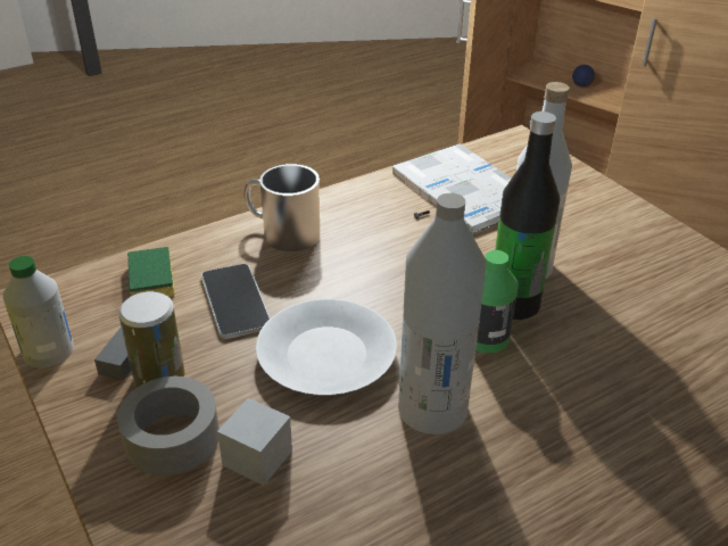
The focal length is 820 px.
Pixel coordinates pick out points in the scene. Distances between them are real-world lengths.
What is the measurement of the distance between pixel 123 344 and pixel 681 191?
1.705 meters

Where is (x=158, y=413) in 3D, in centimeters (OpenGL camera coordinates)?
(-25.4, -17.4, -101.1)

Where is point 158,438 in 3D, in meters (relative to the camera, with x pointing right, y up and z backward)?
(-0.234, -0.188, -0.929)

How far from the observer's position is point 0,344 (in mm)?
2015

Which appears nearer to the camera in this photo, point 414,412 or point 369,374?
point 414,412

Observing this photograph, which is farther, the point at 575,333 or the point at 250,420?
the point at 575,333

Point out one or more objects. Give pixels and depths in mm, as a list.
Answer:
- plate (325, 346): 1117 mm
- can (151, 337): 986 mm
- bottle (530, 217): 1064 mm
- sponge (150, 272): 1208 mm

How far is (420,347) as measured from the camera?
0.922 metres

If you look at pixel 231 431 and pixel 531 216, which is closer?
pixel 231 431

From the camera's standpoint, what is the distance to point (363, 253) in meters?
1.295

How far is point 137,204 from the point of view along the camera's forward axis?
2.519 meters

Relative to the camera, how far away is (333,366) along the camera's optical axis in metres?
1.086

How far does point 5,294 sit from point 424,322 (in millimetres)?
539

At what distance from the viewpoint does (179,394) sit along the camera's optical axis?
99.9cm

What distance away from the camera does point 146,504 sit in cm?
91.5

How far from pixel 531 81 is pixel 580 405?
1.684m

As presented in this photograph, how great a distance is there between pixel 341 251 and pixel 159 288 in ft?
0.948

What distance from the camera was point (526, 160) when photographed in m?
1.049
